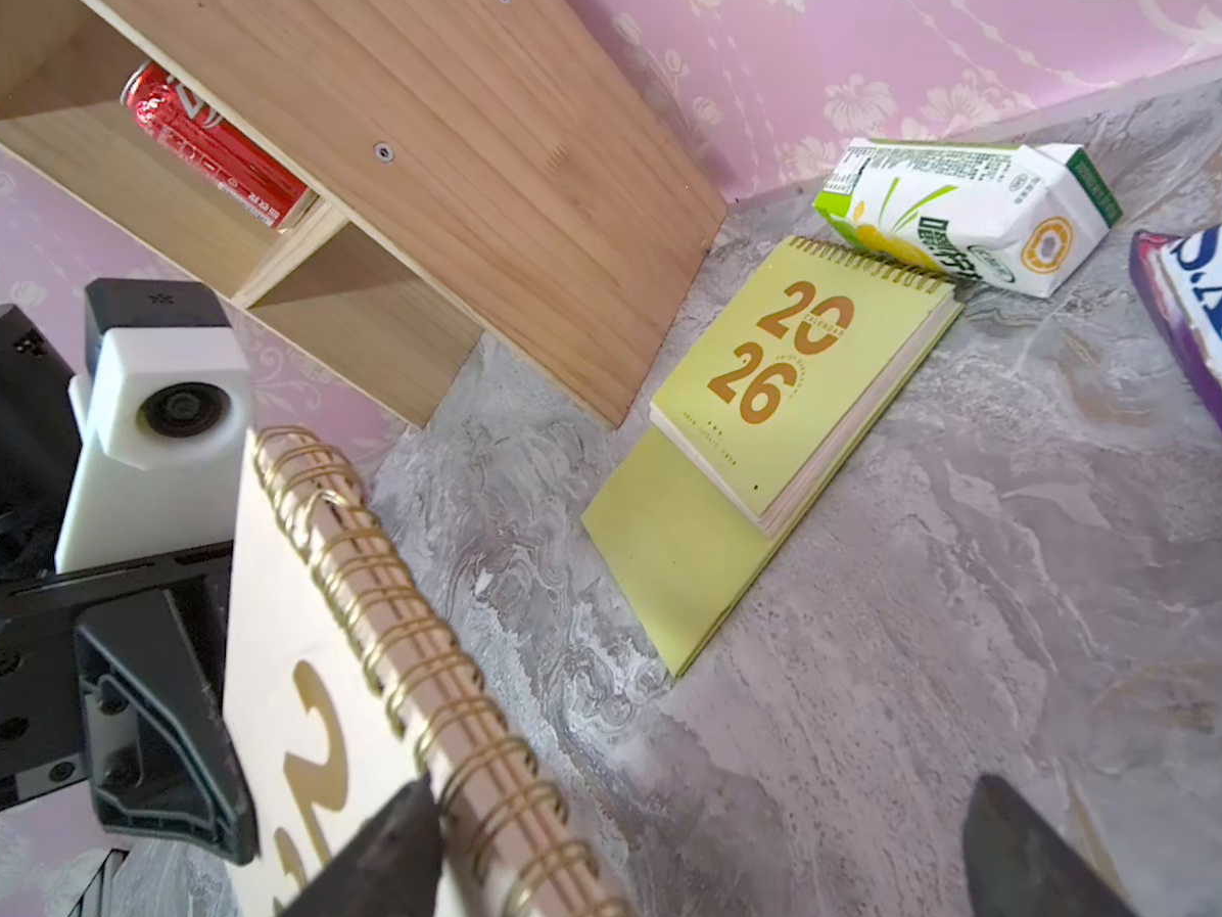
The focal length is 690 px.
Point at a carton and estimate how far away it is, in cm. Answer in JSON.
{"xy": [976, 218], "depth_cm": 28.0}
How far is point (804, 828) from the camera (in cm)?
24.1
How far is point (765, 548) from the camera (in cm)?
31.8
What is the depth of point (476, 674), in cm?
10.8
